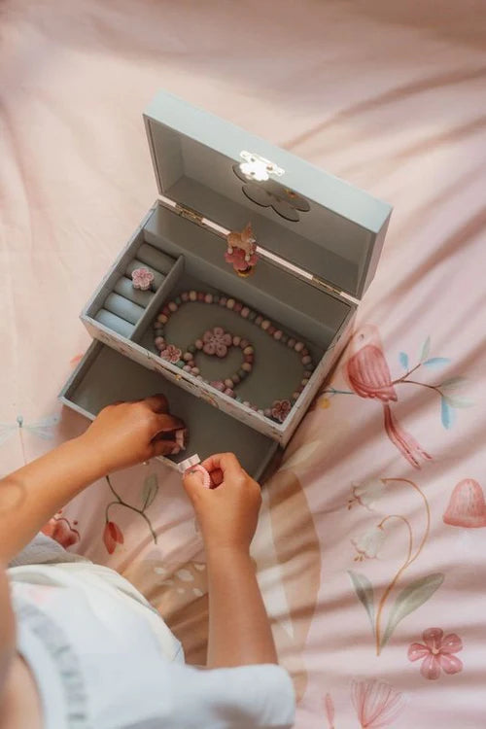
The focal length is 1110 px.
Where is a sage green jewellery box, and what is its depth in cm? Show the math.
Position in the image: (229, 288)
Endpoints: (174, 463), (273, 148)
Span in pixels = sqrt((273 - 174)**2 + (463 - 148)**2) = 330 px
Real span ~ 22.5 cm
Distance from the camera = focal length * real span / span in pixels = 1110 * 22.5 / 330 = 75.7 cm
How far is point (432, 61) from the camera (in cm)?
81.4
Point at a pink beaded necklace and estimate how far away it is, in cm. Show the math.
Position in the image: (225, 342)
Endpoints: (159, 313), (303, 387)
Span in pixels = sqrt((303 - 159)**2 + (387 - 313)**2) = 162 px
Real span ~ 11.6 cm
Distance from the camera = focal length * real span / span in pixels = 1110 * 11.6 / 162 = 79.5 cm
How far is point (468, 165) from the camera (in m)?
0.78
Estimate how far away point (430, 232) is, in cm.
77.9
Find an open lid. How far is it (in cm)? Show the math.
Position in the image: (266, 193)
Endpoints: (144, 116), (377, 260)
Span in pixels = sqrt((377 - 144)**2 + (260 - 116)**2) = 274 px
Real span ~ 17.1 cm
Distance from the camera = focal length * real span / span in pixels = 1110 * 17.1 / 274 = 69.3 cm
